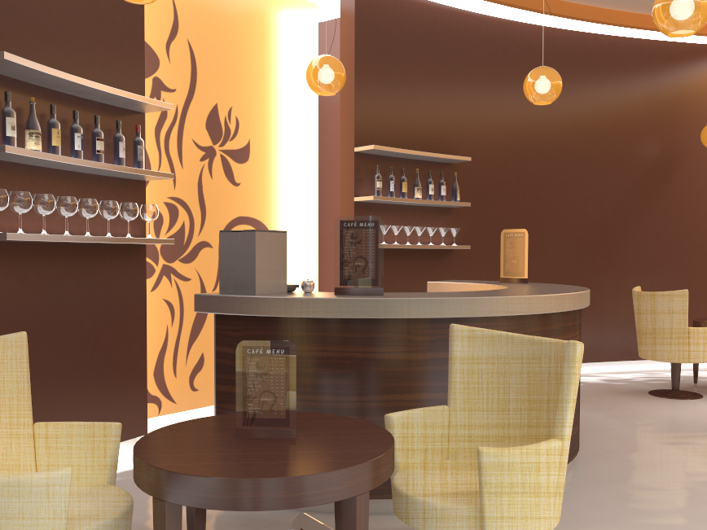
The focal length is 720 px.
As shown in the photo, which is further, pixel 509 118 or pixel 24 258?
pixel 509 118

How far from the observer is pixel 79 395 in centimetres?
435

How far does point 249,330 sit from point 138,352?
140 cm

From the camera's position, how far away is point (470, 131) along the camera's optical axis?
742 cm

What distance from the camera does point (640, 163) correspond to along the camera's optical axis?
8273 mm

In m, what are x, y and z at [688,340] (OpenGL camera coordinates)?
(3.00, -0.68, -6.40)

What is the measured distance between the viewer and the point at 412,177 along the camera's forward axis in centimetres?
700

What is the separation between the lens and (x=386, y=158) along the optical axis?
6.79 meters

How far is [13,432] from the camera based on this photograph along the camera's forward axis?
265 centimetres

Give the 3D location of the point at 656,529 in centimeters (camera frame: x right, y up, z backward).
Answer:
(145, -127, -340)

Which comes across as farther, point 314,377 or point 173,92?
point 173,92

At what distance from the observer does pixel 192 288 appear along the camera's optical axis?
610 centimetres

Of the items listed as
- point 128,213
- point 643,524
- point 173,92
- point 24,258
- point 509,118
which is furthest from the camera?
point 509,118

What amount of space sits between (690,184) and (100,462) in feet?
25.4

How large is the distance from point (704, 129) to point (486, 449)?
6793mm

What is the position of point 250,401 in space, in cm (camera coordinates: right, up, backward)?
(-35, -47, -248)

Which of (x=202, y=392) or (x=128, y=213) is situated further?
(x=202, y=392)

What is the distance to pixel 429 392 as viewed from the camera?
3.60 m

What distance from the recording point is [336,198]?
7.68m

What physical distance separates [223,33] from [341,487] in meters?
5.11

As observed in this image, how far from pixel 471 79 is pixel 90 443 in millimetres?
5790

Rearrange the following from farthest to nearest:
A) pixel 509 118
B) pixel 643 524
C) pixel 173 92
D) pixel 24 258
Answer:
pixel 509 118 → pixel 173 92 → pixel 24 258 → pixel 643 524

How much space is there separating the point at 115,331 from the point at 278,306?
154cm
